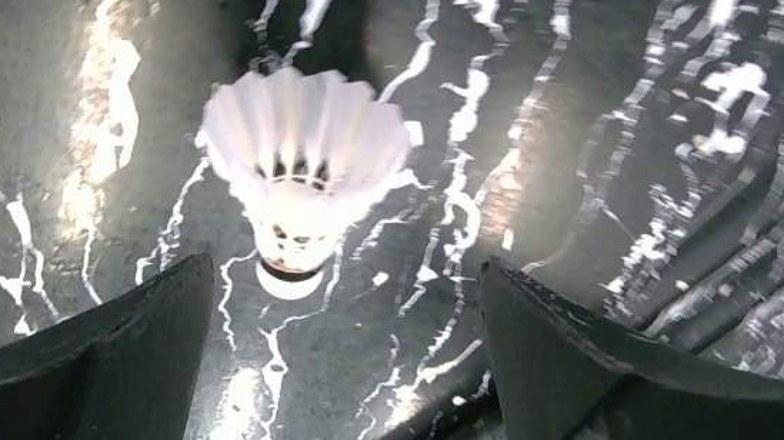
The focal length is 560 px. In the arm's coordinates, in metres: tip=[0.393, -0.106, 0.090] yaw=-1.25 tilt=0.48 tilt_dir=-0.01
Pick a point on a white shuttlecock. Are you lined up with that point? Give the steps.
White shuttlecock: pixel (310, 152)
Where the gripper would land: (324, 198)
Offset right in the picture ≈ -0.004 m
Offset up in the picture ≈ 0.014 m
Picture right, in the arm's axes = (cos(yaw), sin(yaw)) = (cos(-1.25), sin(-1.25)) = (0.315, -0.949)
Picture up, in the arm's axes = (-sin(yaw), cos(yaw)) = (0.949, 0.315)
Move = offset right · picture right + offset up · picture up = -0.004 · (0.315, -0.949) + 0.014 · (0.949, 0.315) = (0.012, 0.008) m
Goal = tip + move = (0.393, -0.106) + (0.012, 0.008) = (0.405, -0.098) m
Length of the move = √(0.012² + 0.008²) = 0.014 m
Lined up (within 0.02 m)? 0.014 < 0.02, so yes
